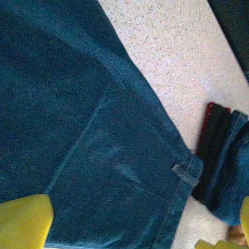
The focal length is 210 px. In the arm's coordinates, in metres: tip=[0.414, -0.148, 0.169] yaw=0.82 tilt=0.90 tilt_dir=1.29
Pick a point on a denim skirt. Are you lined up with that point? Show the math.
Denim skirt: at (78, 152)
Where the gripper would land if lowered straight down: (25, 154)
Offset right in the picture ≈ 0.051 m
Offset up in the picture ≈ -0.005 m
Picture right, in the arm's axes = (cos(yaw), sin(yaw)) = (cos(0.82), sin(0.82)) = (0.682, 0.731)
Picture up, in the arm's axes = (-sin(yaw), cos(yaw)) = (-0.731, 0.682)
Move = offset right × picture right + offset up × picture up = 0.051 × (0.682, 0.731) + (-0.005) × (-0.731, 0.682) = (0.038, 0.034) m
New position = tip + move = (0.414, -0.148) + (0.038, 0.034) = (0.452, -0.114) m
Length of the move = √(0.038² + 0.034²) = 0.051 m
Lined up (within 0.02 m)? 0.051 ≥ 0.02, so no
